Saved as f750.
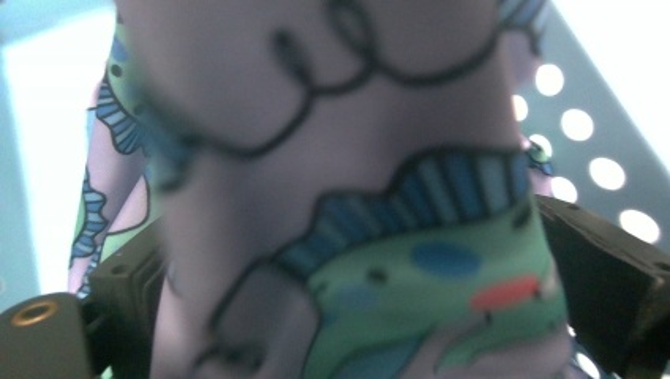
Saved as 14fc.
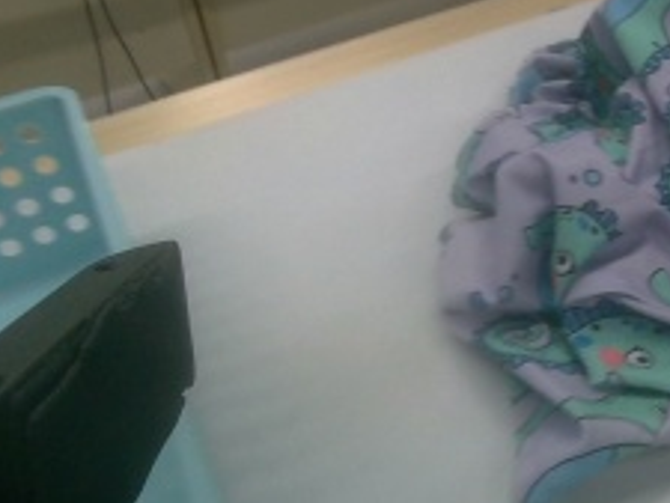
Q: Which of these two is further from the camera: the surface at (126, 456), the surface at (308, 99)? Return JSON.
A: {"estimate": "surface at (308, 99)"}
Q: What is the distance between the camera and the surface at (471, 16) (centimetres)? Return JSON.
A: {"estimate_cm": 54.8}
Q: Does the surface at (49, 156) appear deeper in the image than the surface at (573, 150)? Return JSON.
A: {"estimate": true}
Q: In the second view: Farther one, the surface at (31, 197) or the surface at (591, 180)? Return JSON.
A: {"estimate": "surface at (31, 197)"}
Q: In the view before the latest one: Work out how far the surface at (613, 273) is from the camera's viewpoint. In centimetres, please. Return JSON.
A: {"estimate_cm": 6.6}
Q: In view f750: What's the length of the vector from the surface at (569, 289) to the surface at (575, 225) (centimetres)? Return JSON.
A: {"estimate_cm": 1.5}
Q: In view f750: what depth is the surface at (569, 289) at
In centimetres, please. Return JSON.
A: {"estimate_cm": 7.5}
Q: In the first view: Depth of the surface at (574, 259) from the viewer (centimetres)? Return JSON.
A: {"estimate_cm": 7.4}
